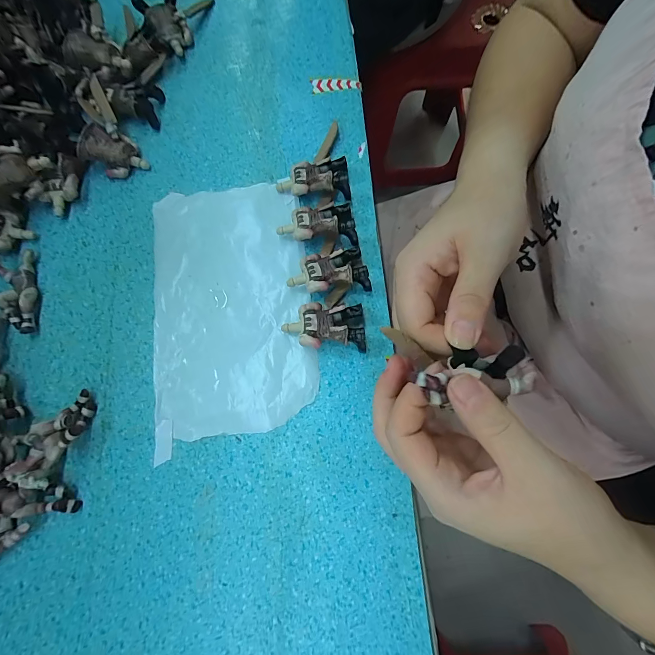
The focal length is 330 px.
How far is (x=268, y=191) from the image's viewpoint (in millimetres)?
281

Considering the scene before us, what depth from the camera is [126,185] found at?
0.908 feet

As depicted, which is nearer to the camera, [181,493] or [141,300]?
[181,493]

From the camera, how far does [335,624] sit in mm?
210

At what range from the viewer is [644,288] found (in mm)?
162

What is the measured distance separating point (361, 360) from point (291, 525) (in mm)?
122

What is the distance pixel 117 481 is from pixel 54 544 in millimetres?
51

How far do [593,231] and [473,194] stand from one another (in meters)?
0.067

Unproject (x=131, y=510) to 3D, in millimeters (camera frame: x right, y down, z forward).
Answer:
(-131, 122, 222)

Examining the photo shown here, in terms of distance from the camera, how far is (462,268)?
0.579ft

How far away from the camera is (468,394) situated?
0.507 ft

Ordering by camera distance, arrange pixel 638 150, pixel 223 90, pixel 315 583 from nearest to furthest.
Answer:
pixel 638 150, pixel 315 583, pixel 223 90

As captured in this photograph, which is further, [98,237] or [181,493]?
[98,237]

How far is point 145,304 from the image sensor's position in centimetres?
25.5

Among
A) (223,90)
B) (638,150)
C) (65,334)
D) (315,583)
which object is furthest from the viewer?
(223,90)

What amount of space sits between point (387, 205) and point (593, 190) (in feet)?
1.125

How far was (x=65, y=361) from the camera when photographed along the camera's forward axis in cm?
24.2

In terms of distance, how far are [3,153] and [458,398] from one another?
34.0 centimetres

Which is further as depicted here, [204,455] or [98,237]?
[98,237]

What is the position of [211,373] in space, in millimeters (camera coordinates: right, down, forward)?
(-85, 34, 242)

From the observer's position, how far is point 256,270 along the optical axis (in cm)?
26.3

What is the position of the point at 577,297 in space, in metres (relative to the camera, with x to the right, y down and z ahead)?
(0.151, -0.018, 0.200)

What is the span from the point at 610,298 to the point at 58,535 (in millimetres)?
362
